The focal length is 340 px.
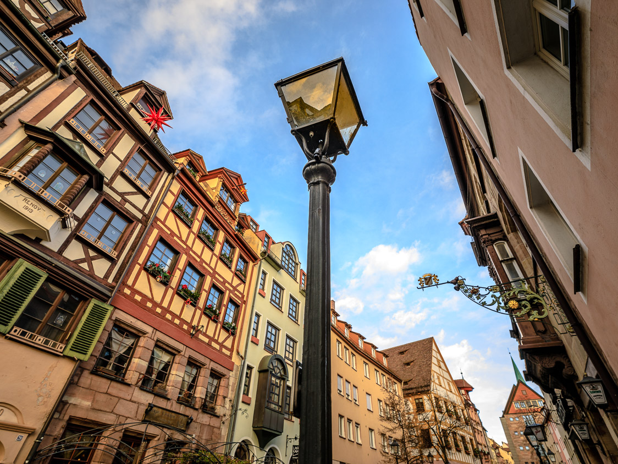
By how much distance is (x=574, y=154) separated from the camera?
2918 mm

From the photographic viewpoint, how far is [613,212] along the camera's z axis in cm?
254

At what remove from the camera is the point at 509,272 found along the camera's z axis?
1101cm

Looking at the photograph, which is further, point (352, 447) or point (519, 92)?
point (352, 447)

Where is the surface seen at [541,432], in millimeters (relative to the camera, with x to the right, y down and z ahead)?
(10362, 8954, 14701)

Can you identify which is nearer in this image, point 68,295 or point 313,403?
point 313,403

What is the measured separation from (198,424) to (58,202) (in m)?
8.55

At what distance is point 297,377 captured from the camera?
77.0 inches

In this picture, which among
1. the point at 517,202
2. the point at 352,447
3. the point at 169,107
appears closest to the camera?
the point at 517,202

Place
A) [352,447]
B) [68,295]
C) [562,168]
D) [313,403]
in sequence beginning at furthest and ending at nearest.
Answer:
1. [352,447]
2. [68,295]
3. [562,168]
4. [313,403]

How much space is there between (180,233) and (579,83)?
13.5 metres

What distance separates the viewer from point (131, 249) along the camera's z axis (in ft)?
37.6

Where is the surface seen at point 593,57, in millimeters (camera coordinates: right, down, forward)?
(2002, -1224, 2312)

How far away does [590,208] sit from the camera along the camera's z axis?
3020 mm

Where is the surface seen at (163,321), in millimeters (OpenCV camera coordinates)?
(-5068, 3103, 11777)

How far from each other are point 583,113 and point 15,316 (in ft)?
34.9

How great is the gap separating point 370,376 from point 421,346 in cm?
1567

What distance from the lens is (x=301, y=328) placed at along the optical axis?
69.8ft

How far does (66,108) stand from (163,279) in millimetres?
6169

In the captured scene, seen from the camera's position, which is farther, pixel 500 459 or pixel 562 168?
pixel 500 459

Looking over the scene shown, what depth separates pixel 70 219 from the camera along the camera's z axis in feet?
30.6

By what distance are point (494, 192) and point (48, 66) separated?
47.7 ft

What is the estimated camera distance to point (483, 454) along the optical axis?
41390mm
